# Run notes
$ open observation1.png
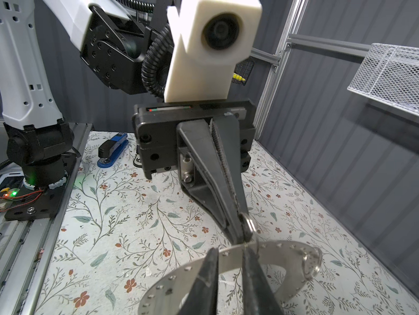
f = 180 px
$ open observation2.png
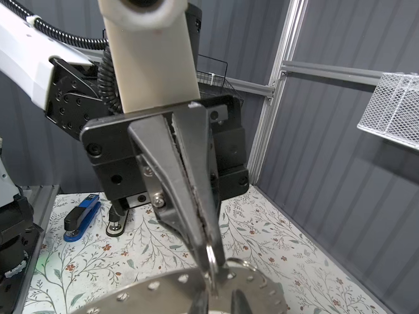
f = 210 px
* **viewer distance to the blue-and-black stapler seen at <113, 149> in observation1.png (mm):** 526
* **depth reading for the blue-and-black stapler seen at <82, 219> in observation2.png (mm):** 524
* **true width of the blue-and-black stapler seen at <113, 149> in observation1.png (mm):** 57
